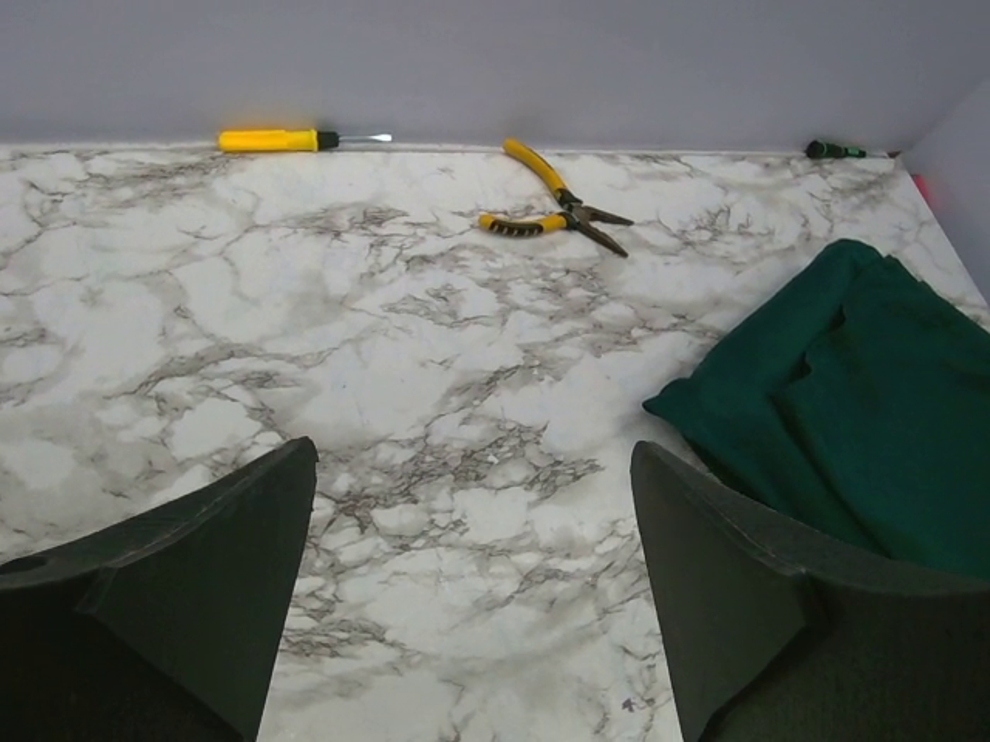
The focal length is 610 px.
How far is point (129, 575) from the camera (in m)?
0.076
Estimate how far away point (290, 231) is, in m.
0.500
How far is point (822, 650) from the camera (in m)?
0.063
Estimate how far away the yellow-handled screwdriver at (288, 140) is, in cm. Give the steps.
Actual size ~ 14.7 cm
Edges: (218, 140), (390, 140)
Size in the image = 390 - 218 = 172 px
Distance from the camera = focal length * actual size / size in the image = 610 * 14.7 / 172 = 52.1 cm
